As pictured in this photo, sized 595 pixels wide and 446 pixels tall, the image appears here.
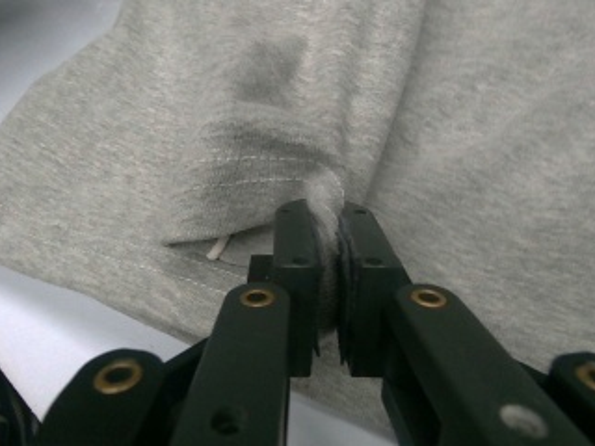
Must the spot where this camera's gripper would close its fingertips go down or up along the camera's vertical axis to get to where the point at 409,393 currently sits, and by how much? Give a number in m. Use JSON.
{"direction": "down", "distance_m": 0.022}

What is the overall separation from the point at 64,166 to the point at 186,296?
7.5 cm

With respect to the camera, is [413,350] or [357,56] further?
[357,56]

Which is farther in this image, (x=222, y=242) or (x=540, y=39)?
(x=540, y=39)

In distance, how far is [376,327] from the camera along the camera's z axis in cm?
7.6

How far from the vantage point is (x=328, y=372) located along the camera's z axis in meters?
0.09

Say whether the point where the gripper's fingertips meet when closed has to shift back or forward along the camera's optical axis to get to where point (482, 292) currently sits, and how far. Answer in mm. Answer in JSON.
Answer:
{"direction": "back", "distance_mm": 20}

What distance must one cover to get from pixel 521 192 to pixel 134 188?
0.11 m

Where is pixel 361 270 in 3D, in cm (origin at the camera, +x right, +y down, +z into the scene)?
(1.2, 0.9, 7.5)

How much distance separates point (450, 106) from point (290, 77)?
51 mm

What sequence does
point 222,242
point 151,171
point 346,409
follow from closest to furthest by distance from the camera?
point 346,409, point 222,242, point 151,171

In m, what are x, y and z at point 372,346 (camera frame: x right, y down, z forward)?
(0.014, 0.023, 0.077)

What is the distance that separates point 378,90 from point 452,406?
0.09 meters

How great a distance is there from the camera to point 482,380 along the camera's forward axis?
0.171ft

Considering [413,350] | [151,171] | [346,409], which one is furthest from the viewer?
[151,171]

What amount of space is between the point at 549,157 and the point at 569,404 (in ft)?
0.27

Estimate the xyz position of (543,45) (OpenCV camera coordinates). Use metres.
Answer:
(0.089, -0.064, 0.147)

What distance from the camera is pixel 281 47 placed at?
122 millimetres

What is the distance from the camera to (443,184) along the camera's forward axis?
0.10 m

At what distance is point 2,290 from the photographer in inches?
5.62

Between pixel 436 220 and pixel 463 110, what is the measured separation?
4.4cm

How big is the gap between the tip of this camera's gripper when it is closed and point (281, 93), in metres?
0.04

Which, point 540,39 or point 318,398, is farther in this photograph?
point 540,39

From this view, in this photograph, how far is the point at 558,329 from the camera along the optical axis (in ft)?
0.29

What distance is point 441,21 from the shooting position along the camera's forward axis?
0.546ft

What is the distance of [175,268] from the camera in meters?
0.11

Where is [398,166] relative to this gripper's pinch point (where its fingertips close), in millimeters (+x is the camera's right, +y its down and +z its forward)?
(22, -22, 1)
